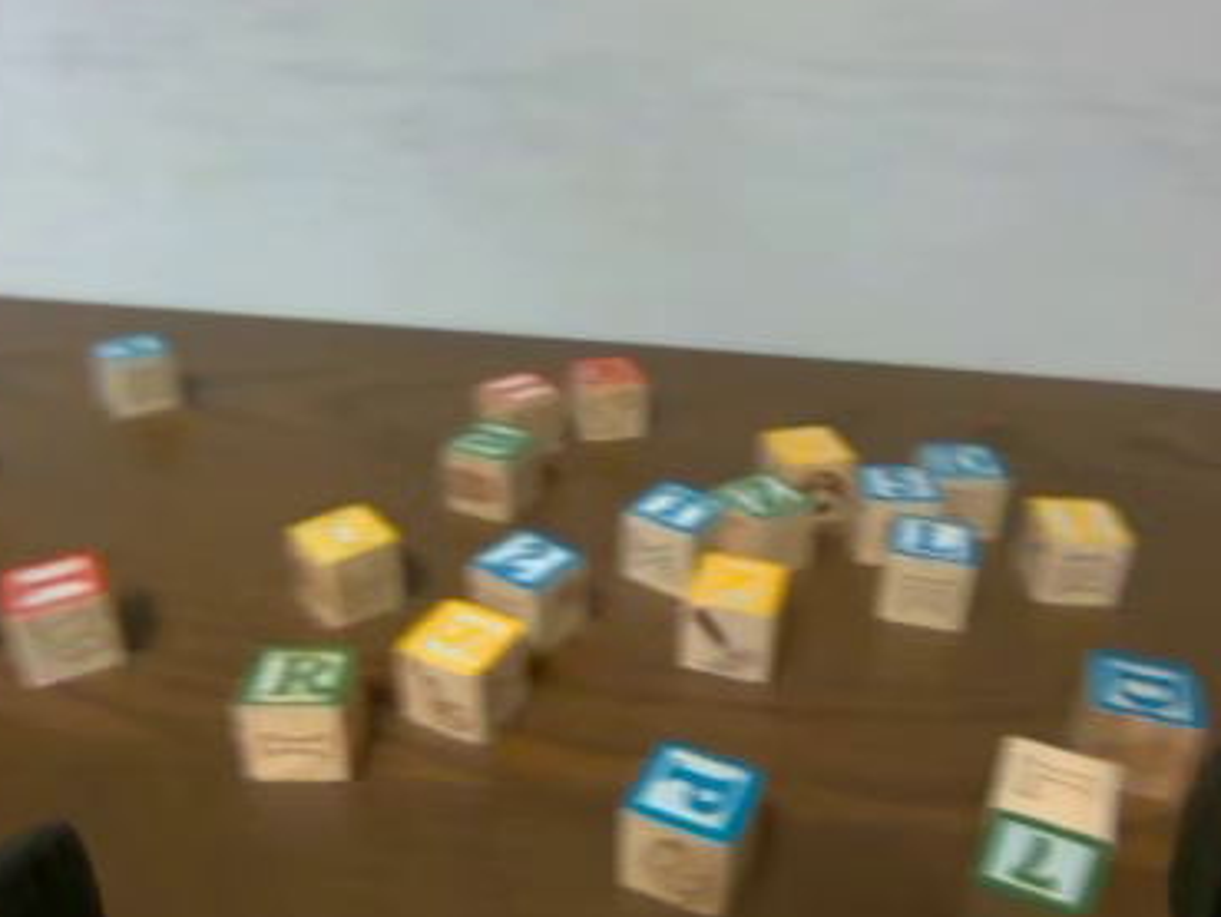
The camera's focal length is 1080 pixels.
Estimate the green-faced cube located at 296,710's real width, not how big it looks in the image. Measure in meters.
0.036
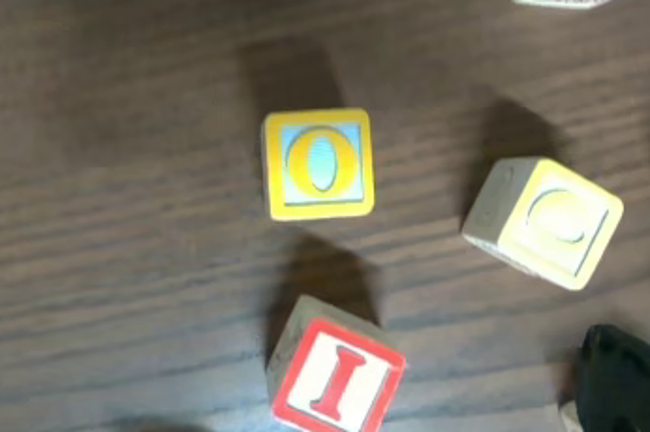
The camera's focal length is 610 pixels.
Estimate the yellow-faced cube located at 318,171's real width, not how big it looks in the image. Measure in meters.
0.030
